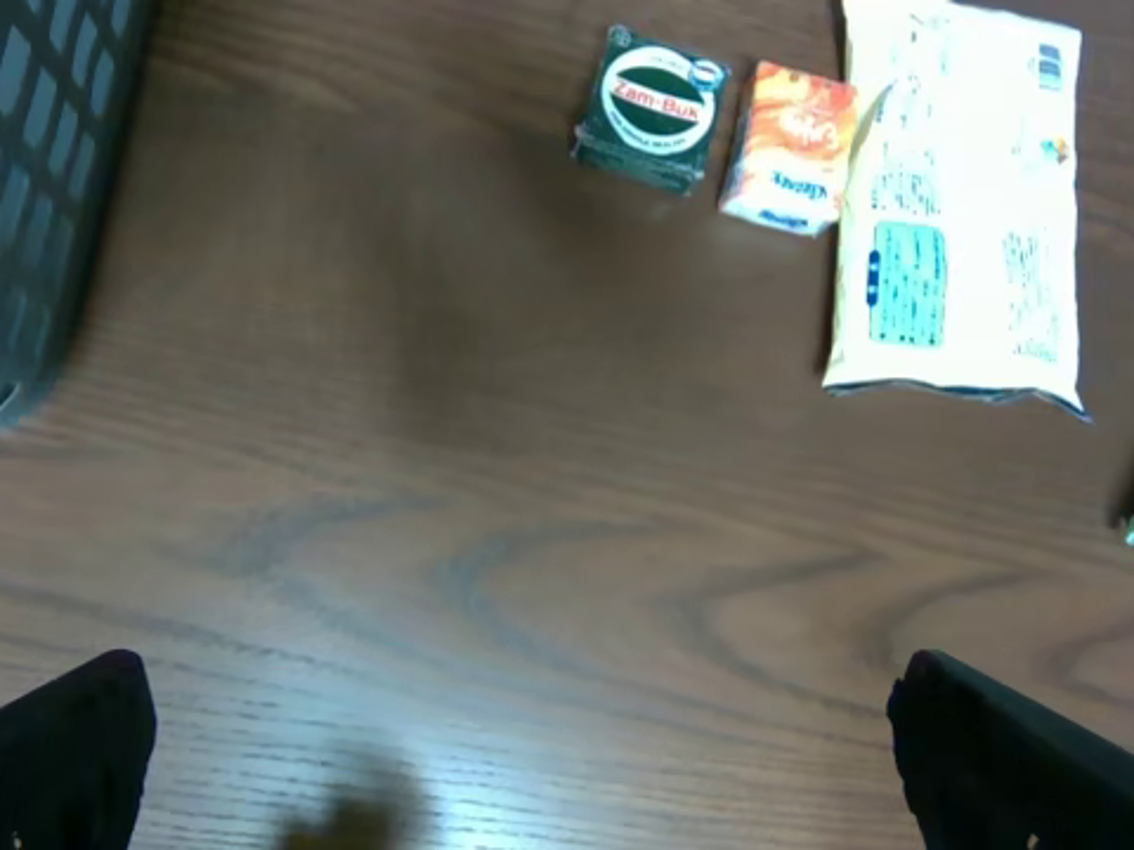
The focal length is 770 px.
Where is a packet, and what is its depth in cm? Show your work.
Position in the image: (960, 216)
Endpoints: (846, 199), (1075, 210)
Apparent span = √((1075 - 846)² + (210 - 199)²) = 229 px
Real span ≈ 11.6 cm
Depth = focal length × real span / apparent span = 770 × 11.6 / 229 = 39.0 cm
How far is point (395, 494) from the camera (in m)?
0.349
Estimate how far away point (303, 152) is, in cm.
36.5
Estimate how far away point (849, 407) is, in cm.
38.0
